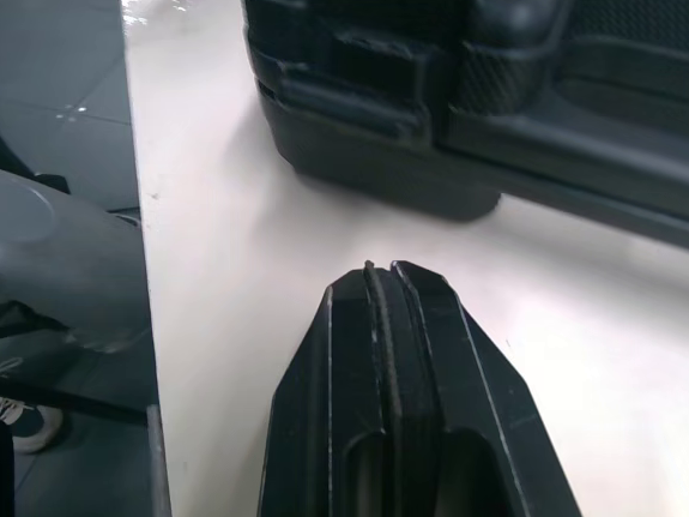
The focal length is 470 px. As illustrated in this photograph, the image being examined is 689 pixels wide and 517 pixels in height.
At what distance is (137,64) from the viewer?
0.633 feet

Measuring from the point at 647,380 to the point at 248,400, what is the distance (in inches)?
3.66

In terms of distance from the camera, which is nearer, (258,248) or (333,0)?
(333,0)

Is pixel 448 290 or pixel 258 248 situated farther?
pixel 258 248

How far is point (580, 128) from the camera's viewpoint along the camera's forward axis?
93mm

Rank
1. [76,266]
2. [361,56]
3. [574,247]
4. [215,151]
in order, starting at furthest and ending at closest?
[76,266], [215,151], [574,247], [361,56]

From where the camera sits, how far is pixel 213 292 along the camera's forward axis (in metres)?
0.13

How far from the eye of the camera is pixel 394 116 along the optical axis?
104 millimetres

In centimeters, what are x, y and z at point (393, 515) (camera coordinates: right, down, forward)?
(0.6, 3.2, 5.9)

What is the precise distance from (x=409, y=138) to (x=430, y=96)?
0.037 ft

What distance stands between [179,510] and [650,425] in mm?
103

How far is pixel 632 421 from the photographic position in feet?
0.33

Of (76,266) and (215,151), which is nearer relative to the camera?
(215,151)

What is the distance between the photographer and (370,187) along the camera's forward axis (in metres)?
0.13

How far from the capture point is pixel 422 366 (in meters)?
0.06

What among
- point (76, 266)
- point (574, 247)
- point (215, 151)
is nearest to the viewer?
point (574, 247)

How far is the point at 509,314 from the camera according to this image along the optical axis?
11.7 cm

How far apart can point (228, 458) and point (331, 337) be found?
0.177ft

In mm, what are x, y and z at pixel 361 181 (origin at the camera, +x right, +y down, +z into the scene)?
(4, -22, 133)

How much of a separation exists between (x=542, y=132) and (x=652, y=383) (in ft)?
0.21

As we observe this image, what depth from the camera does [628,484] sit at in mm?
95

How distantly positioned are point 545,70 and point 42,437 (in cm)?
96.3

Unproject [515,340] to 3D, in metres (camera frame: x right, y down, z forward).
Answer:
(0.041, 0.020, 0.113)
